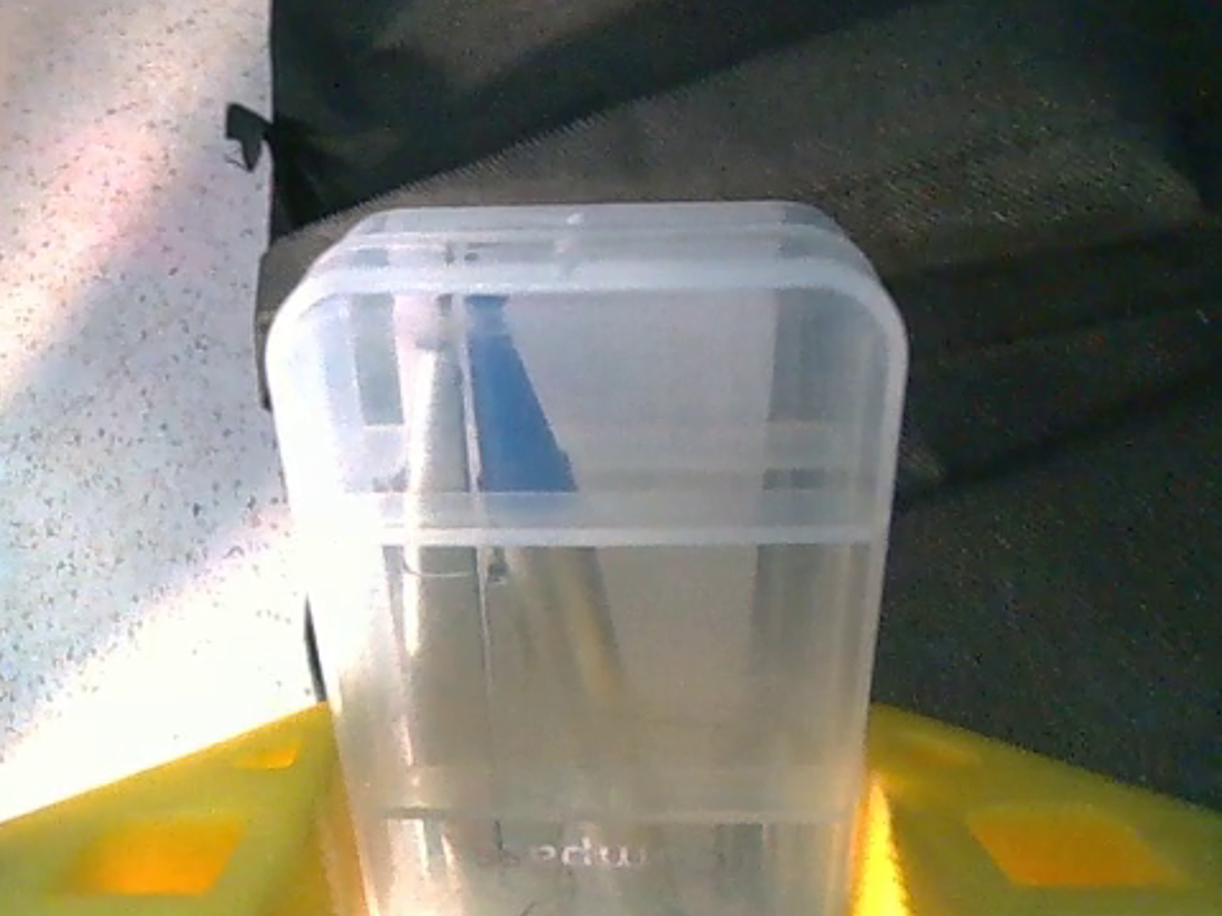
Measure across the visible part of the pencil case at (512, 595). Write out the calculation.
Physical size ≈ 4.0 cm
Edge pixels: (307, 595), (878, 595)
Size in pixels = 878 - 307 = 571 px
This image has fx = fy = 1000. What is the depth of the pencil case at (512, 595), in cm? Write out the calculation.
Depth = focal length * physical size / size in pixels = 1000 * 4.0 / 571 = 7.0 cm
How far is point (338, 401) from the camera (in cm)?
6.7
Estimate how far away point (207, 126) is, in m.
0.392
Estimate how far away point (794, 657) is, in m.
0.071
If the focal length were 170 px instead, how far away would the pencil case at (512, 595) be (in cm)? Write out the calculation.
Depth = focal length * physical size / size in pixels = 170 * 4.0 / 571 = 1.2 cm
